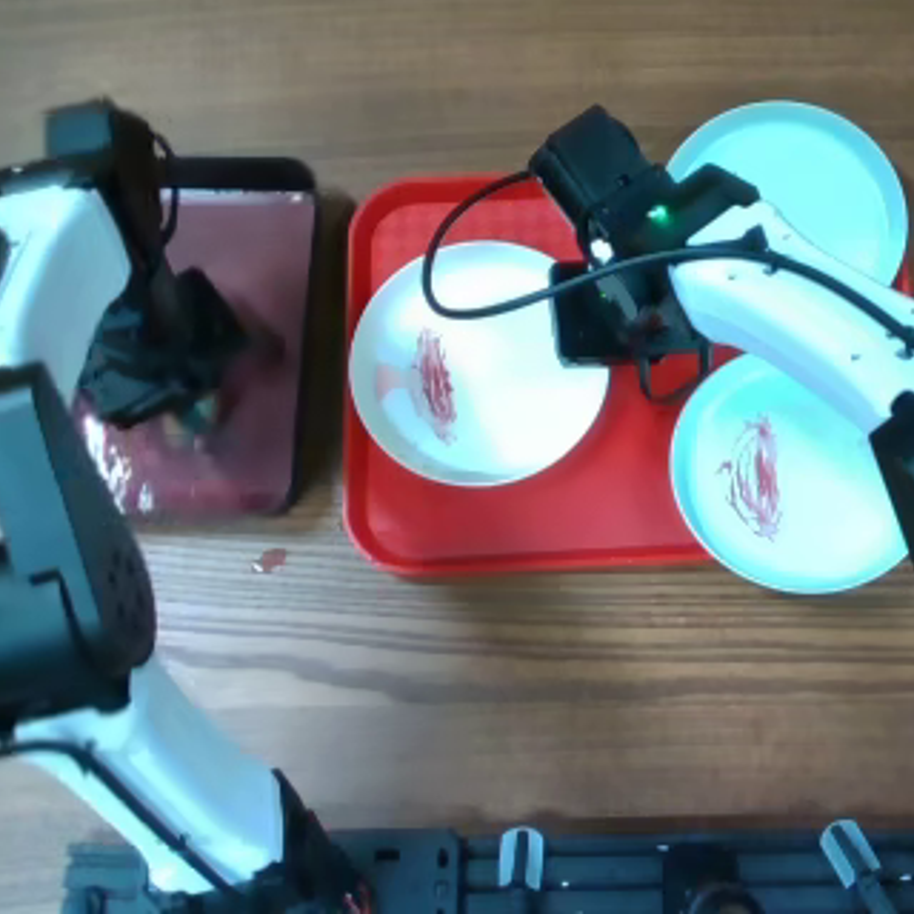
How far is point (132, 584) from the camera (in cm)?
51.9
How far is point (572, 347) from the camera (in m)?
0.83
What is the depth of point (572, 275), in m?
0.84
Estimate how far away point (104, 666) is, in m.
0.50
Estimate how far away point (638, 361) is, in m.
0.85
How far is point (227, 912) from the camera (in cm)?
68.3
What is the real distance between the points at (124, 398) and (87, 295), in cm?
21.3
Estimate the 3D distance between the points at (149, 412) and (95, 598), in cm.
36.0
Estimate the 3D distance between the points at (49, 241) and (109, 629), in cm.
20.3
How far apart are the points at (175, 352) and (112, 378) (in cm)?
5.0
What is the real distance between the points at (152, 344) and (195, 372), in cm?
4.8
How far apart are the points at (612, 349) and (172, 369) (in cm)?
27.3
